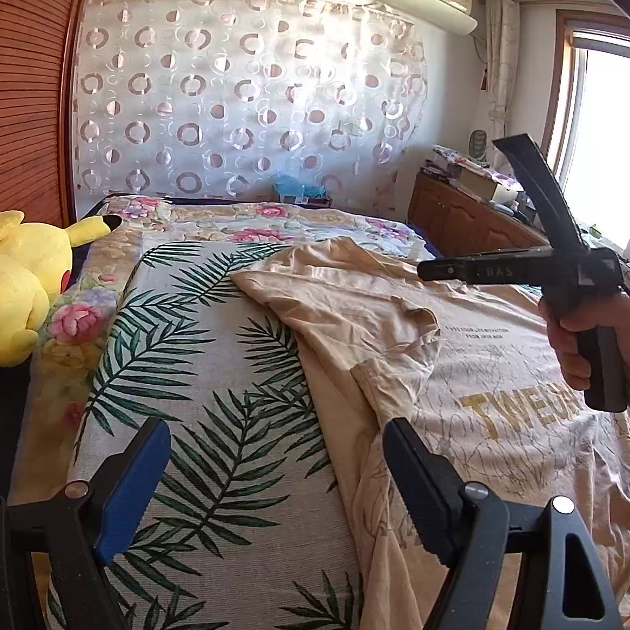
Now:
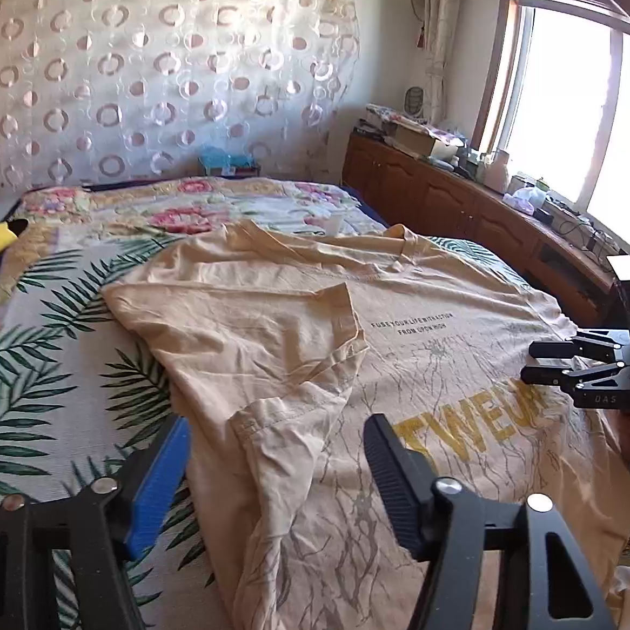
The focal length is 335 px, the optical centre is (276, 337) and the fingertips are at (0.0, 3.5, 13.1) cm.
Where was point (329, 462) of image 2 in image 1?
[419, 412]
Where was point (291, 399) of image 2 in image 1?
[392, 364]
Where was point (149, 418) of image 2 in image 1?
[281, 367]
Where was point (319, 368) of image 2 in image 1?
[411, 346]
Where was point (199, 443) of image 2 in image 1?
[325, 383]
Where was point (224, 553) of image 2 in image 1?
[346, 462]
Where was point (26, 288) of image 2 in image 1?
[153, 264]
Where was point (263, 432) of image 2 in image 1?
[378, 377]
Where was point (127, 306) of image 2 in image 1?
[258, 285]
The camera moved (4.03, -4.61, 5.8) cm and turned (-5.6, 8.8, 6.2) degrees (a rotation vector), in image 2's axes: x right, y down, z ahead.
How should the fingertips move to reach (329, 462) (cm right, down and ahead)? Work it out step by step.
Match in image 1: (419, 412)
Lens distortion: large, but it mostly cancels out here
Without the rotation = (419, 412) rotated by (5.6, -8.8, -6.2) degrees = (365, 363)
Shift in y = 363 − 462 = -99 px
Pixels from centre = 363 − 337 = 26 px
Depth = (focal length × move down − pixels from centre × move ahead) ÷ shift = (335 × (-4.61) − 26 × 5.8) ÷ (-99) = (-1544.35 − 150.8) ÷ (-99) = -1695.15 ÷ (-99) = 17.1 cm
Right of the camera ≈ 2.9 cm
Down from the camera ≈ 6.8 cm
From the fingertips = (right, down, depth) − fingertips = (2.9, 6.8, 17.1) − (0.0, 3.5, 13.1) = (2.9, 3.3, 4.0) cm
If I closed now, would that point be between the fingertips? no
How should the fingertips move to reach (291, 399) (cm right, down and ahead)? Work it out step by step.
Match in image 1: (392, 364)
Lens distortion: small
Without the rotation = (392, 364) rotated by (5.6, -8.8, -6.2) degrees = (337, 321)
Shift in y = 321 − 399 = -78 px
Pixels from centre = 321 − 337 = -16 px
Depth = (focal length × move down − pixels from centre × move ahead) ÷ shift = (335 × (-4.61) − (-16) × 5.8) ÷ (-78) = (-1544.35 − (-92.8)) ÷ (-78) = -1451.55 ÷ (-78) = 18.6 cm
Right of the camera = (x − centre x) × depth ÷ focal length = (291 − 276) × 18.6 ÷ 335 = 0.8 cm
Down from the camera = (y − centre y) × depth ÷ focal length = (399 − 337) × 18.6 ÷ 335 = 3.4 cm
From the fingertips = (right, down, depth) − fingertips = (0.8, 3.4, 18.6) − (0.0, 3.5, 13.1) = (0.8, -0.1, 5.5) cm
If I closed now, would that point be between the fingertips? no
